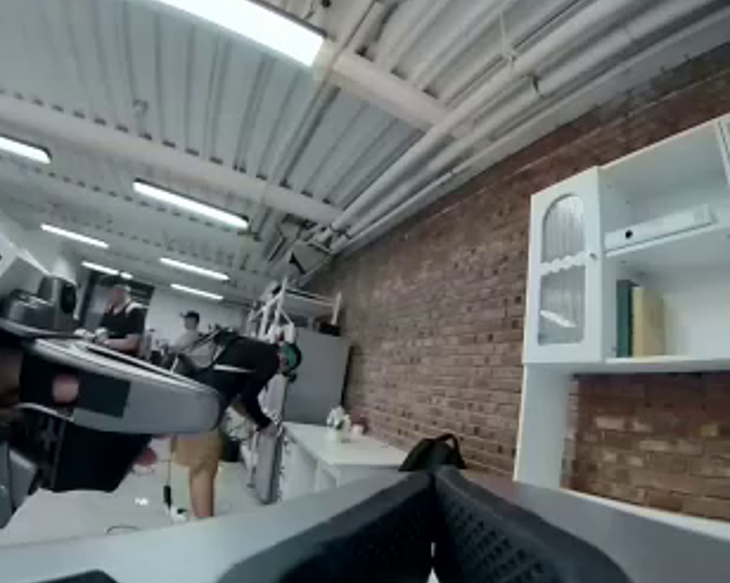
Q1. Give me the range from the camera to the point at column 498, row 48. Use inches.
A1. around 66.5in

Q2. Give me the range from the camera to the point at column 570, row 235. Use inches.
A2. around 42.8in

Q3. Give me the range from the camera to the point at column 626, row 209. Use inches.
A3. around 41.2in

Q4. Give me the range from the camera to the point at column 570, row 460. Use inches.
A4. around 46.2in

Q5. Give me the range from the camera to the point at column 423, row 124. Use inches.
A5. around 87.5in

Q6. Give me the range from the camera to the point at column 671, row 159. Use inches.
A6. around 32.9in

